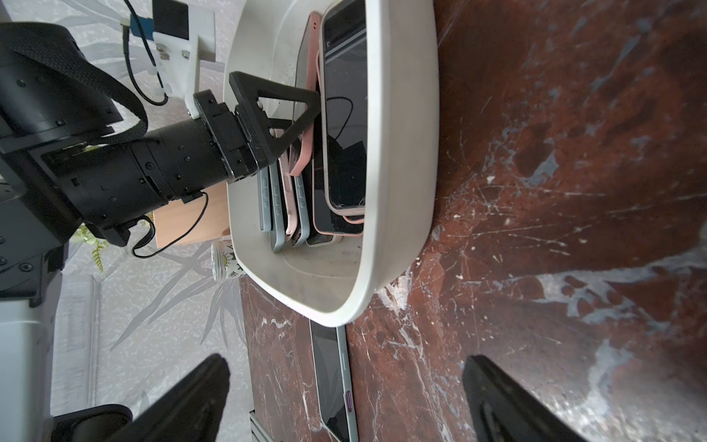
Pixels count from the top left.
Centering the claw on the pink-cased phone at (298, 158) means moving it 0.05 meters to the left and 0.02 meters up.
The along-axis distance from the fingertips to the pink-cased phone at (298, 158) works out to 0.21 meters.
